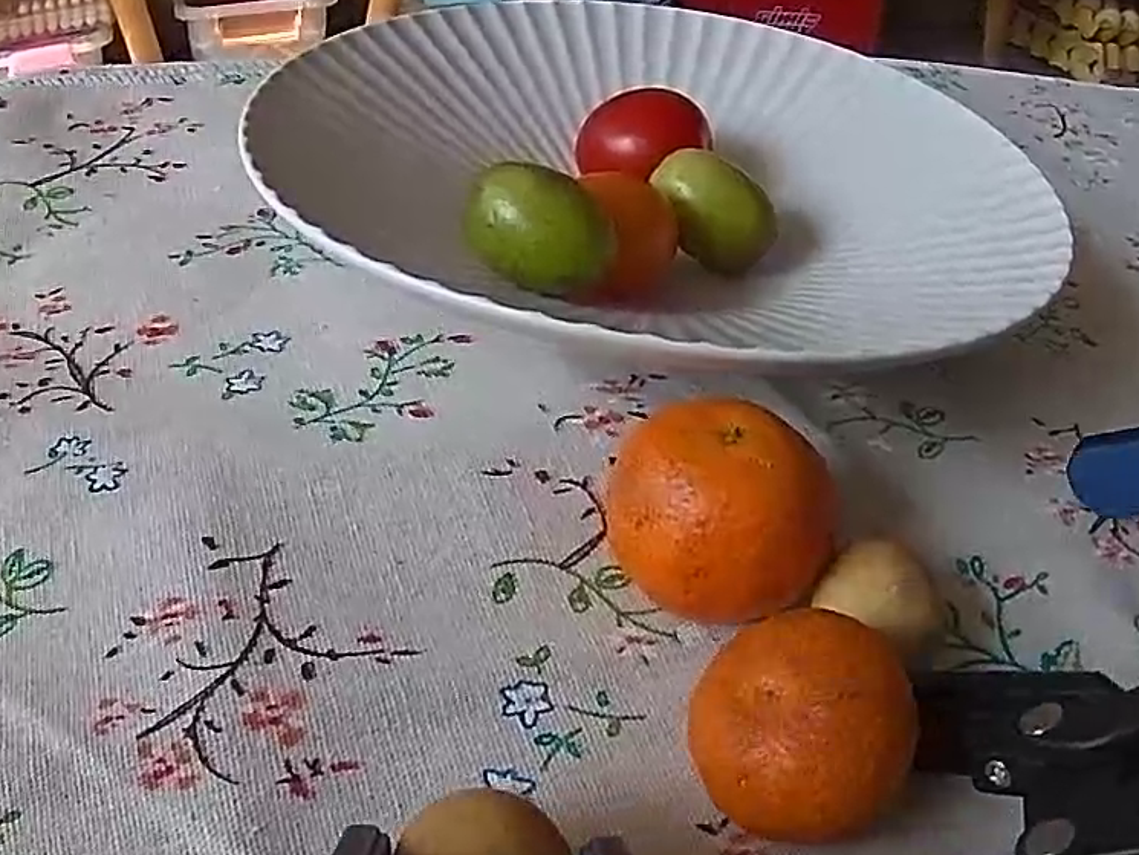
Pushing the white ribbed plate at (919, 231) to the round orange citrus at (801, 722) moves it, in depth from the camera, closer
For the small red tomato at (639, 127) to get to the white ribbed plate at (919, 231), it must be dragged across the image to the right.
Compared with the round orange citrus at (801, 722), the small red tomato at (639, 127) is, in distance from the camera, farther.
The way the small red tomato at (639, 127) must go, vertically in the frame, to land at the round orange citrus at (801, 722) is down.
